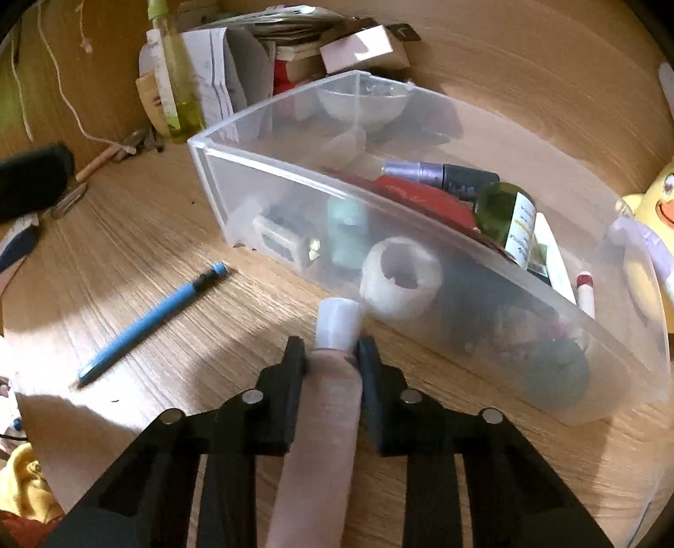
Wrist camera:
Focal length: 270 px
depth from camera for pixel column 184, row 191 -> Approximately 0.21 metres.
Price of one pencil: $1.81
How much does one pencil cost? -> $1.81
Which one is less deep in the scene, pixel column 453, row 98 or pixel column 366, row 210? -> Pixel column 366, row 210.
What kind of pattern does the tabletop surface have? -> Wood grain
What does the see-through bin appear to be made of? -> It seems to be made of clear plastic.
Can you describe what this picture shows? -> A black gripper holds a pale pink tube with a white cap above a desk, next to a clear bin of small items and a blue pencil or pen.
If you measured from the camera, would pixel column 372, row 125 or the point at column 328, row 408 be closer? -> The point at column 328, row 408.
